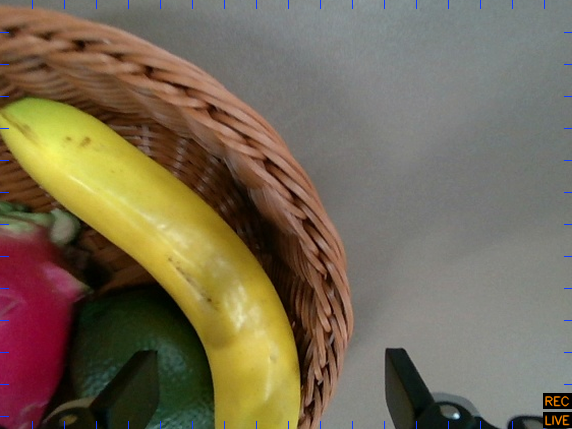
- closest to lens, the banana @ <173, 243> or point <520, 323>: The banana @ <173, 243>
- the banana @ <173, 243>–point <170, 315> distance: 46 millimeters
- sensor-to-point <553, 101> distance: 204 millimeters
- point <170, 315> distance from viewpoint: 179 millimeters
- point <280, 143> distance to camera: 144 millimeters
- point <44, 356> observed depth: 165 millimeters
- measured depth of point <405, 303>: 240 millimeters
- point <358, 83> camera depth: 201 millimeters
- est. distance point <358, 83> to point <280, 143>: 82 millimeters
